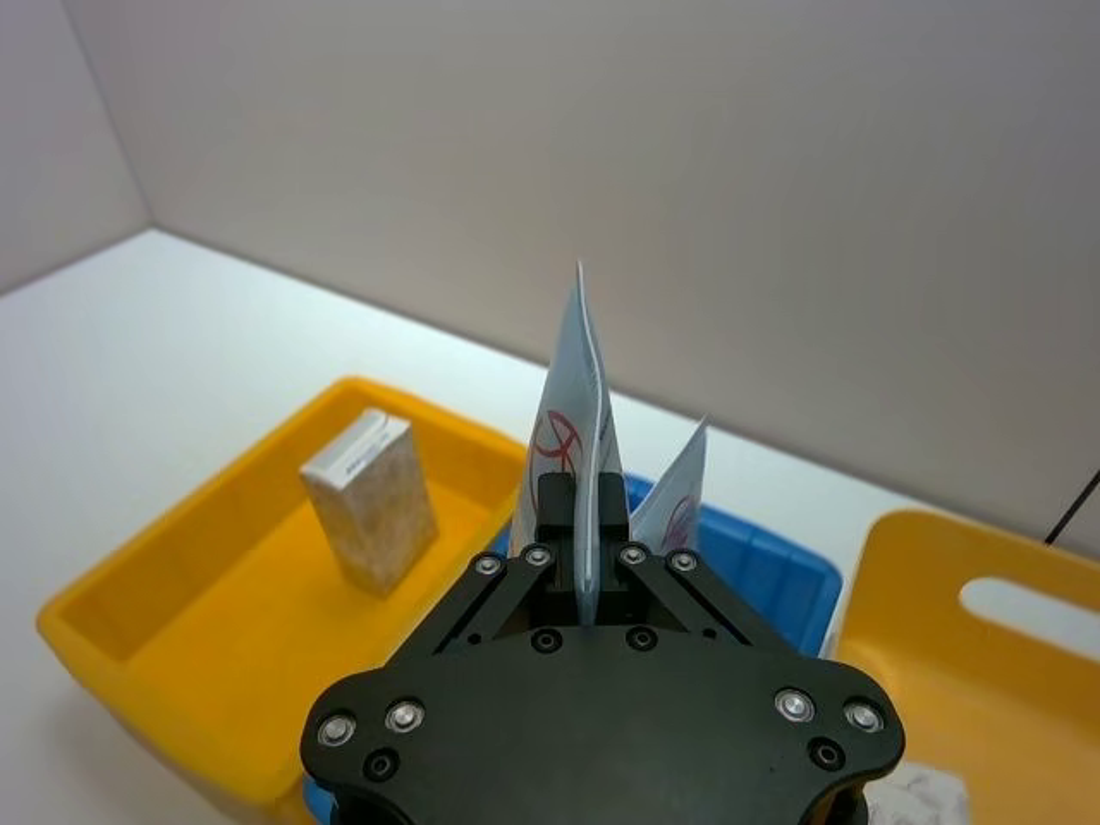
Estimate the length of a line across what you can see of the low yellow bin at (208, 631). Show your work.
Physical size: about 24.7 cm
Edges: (154, 750), (389, 388)
Size in the image = sqrt((389 - 154)^2 + (750 - 388)^2) = 432 px
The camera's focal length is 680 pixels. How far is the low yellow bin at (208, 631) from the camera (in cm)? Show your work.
Depth = focal length * physical size / size in the image = 680 * 24.7 / 432 = 38.9 cm
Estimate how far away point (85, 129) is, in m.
0.698
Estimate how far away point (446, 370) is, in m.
0.599
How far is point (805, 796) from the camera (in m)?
0.092
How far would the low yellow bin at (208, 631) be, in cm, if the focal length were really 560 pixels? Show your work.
Depth = focal length * physical size / size in the image = 560 * 24.7 / 432 = 32.0 cm
